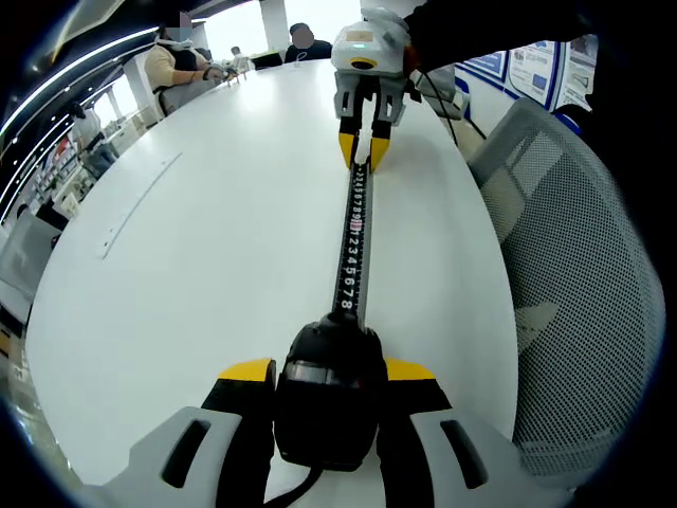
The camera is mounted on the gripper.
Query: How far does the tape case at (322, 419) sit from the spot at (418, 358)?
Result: 4.4 in
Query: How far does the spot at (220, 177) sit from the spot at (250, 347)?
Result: 10.4 in
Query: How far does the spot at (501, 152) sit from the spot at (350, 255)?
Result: 11.0 in
